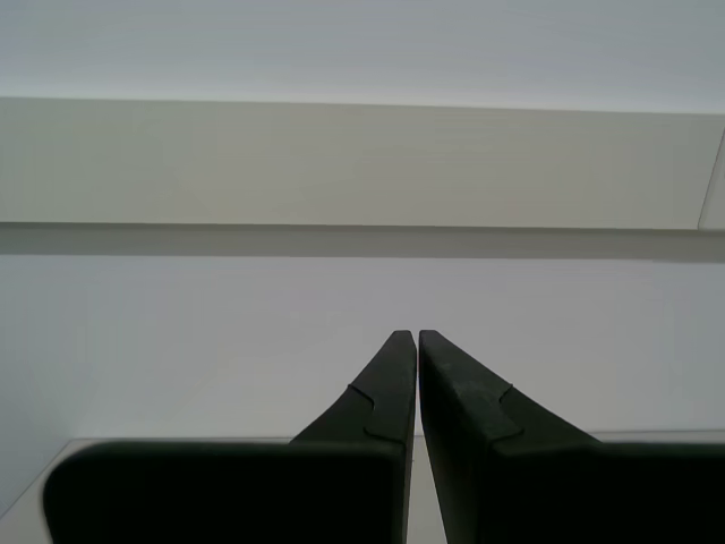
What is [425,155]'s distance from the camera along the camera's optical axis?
0.432m

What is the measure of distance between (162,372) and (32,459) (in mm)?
203

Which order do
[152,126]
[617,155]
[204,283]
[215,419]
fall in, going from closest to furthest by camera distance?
[152,126] → [617,155] → [204,283] → [215,419]

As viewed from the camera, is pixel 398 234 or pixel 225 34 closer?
pixel 225 34

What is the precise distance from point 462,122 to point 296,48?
174mm

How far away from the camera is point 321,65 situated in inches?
16.85

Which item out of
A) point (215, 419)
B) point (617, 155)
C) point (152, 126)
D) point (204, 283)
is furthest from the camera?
point (215, 419)

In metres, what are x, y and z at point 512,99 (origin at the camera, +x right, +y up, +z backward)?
(0.144, 0.180, -0.450)

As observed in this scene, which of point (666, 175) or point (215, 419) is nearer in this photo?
point (666, 175)

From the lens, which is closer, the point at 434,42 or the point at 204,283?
the point at 434,42

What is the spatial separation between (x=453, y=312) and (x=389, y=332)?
8.3cm

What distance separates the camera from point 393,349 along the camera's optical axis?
0.092m

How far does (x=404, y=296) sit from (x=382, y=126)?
0.672 ft

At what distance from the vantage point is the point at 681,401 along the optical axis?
61.3cm

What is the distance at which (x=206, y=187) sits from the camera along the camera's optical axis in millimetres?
428

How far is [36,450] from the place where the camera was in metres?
0.576

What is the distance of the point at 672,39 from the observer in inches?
17.40

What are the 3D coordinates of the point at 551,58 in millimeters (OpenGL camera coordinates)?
(180, 217, -441)

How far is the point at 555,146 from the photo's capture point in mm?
436

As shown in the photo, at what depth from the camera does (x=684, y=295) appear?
21.98 inches

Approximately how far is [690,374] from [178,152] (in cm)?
68.7

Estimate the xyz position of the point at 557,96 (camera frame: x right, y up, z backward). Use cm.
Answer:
(19.1, 18.3, -45.3)

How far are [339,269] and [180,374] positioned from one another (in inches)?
9.49
